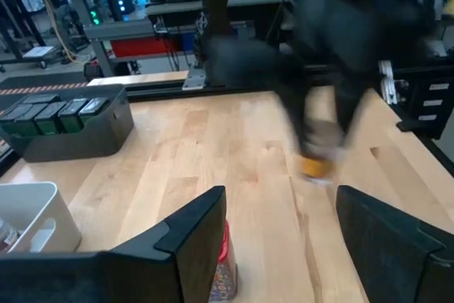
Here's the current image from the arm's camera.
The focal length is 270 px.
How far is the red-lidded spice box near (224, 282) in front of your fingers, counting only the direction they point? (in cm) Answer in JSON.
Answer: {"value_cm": 10.1}
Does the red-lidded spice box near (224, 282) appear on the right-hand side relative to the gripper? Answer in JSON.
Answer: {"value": false}
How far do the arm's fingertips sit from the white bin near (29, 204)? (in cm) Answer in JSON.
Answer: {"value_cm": 36.8}
